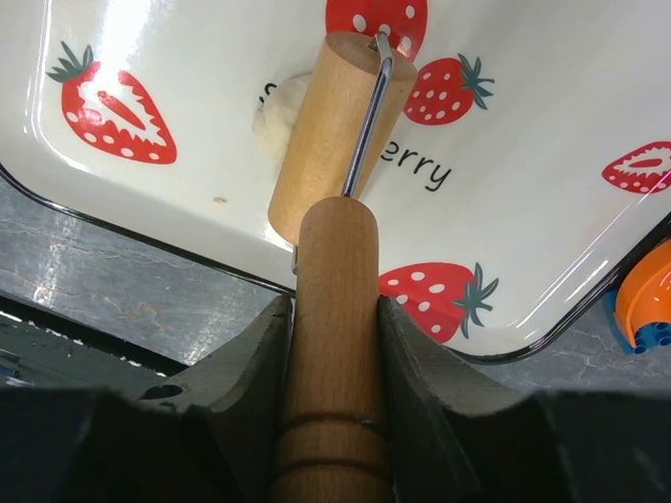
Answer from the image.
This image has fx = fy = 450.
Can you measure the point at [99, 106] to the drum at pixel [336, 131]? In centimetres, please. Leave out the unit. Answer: 12.8
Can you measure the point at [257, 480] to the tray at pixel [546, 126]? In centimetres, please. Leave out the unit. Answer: 21.8
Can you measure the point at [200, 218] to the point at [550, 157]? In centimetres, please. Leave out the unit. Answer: 19.8
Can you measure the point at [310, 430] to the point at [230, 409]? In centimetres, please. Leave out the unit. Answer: 3.7
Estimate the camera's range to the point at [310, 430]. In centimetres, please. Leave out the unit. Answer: 10.1
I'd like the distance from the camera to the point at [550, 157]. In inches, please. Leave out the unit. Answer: 9.5
